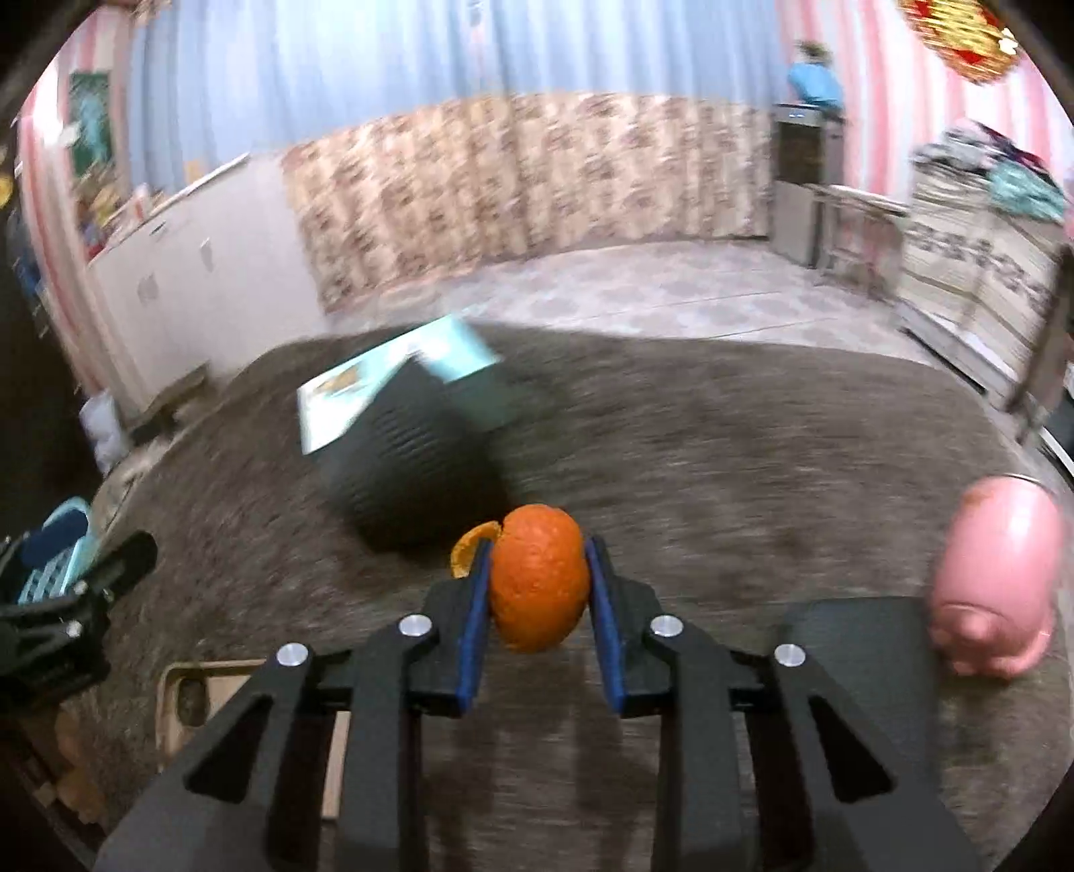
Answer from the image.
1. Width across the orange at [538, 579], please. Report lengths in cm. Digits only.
2.5
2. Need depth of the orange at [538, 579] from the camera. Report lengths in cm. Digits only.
9.5
